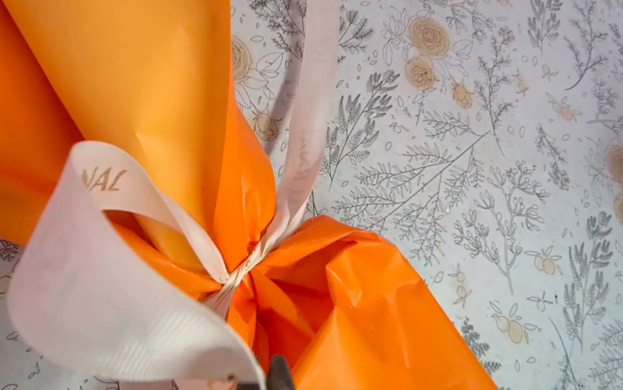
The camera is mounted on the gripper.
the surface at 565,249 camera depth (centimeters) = 32.6
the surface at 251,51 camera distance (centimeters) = 27.6
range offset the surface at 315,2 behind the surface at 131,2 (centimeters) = 16.7
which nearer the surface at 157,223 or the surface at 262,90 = surface at 157,223
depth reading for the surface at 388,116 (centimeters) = 30.3
